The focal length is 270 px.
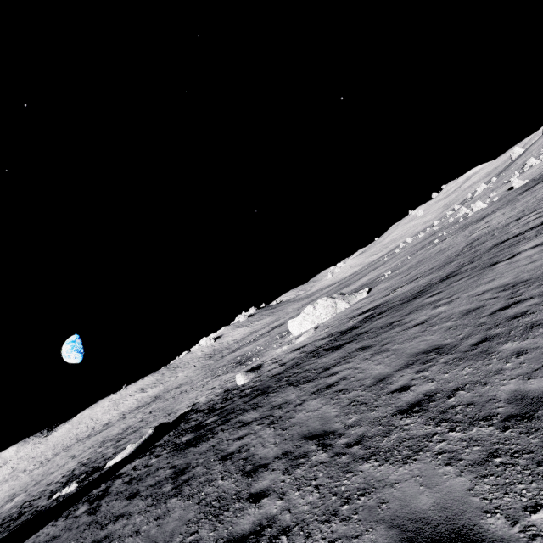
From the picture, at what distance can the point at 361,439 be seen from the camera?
18.4ft

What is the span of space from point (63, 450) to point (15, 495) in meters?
15.6

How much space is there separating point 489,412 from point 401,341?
18.7ft

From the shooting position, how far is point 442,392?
225 inches

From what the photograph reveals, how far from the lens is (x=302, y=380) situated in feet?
39.9

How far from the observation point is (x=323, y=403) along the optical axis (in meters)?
8.51

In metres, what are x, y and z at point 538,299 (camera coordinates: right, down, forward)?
(7.13, 0.76, 7.25)

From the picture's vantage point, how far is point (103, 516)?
8.95 m

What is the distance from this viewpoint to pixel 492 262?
1349 cm

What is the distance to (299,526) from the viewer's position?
4254 mm

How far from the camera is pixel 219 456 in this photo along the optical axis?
28.8 feet

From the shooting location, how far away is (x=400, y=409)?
5941mm

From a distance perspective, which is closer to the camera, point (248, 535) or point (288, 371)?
point (248, 535)

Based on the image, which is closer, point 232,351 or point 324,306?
point 324,306

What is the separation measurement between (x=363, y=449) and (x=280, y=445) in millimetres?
2812

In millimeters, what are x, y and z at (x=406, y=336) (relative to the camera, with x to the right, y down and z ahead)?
(5117, 2454, 10266)

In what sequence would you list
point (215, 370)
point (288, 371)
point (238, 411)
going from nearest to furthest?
point (238, 411), point (288, 371), point (215, 370)

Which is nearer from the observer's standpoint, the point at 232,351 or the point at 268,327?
the point at 232,351

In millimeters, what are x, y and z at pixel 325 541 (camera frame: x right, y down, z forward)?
(745, 3734, 3752)

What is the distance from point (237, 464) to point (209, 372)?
39.0m

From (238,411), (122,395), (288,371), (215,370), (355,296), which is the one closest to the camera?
(238,411)

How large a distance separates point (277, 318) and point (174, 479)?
69812 millimetres

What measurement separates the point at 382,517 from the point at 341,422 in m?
3.14
